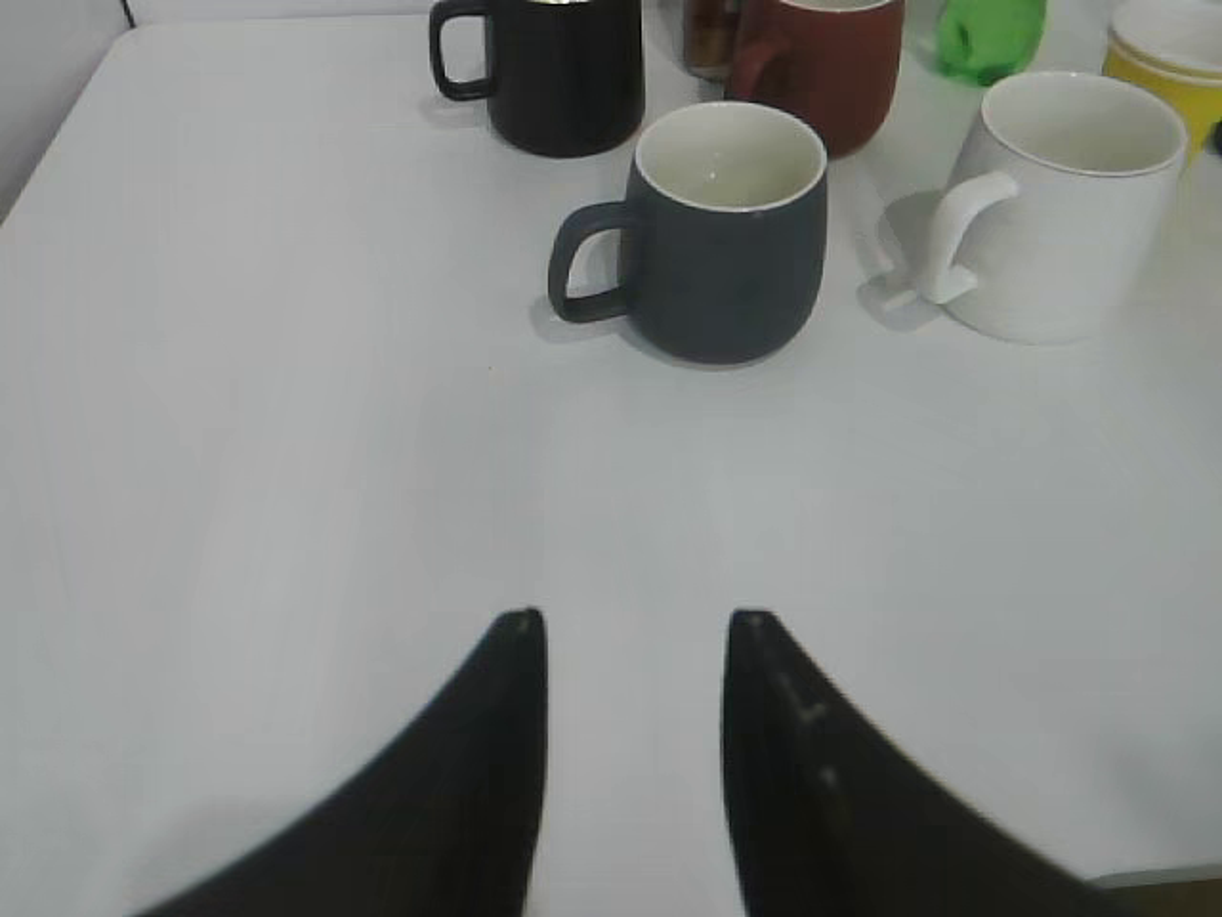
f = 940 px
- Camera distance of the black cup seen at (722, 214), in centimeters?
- 35.0cm.
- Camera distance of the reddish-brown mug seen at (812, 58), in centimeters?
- 47.2cm.
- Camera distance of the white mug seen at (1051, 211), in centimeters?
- 37.2cm.
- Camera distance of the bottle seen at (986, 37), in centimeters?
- 55.5cm.
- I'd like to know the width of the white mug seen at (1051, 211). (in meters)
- Around 0.084m across.
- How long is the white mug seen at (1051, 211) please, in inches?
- I'd say 4.7in.
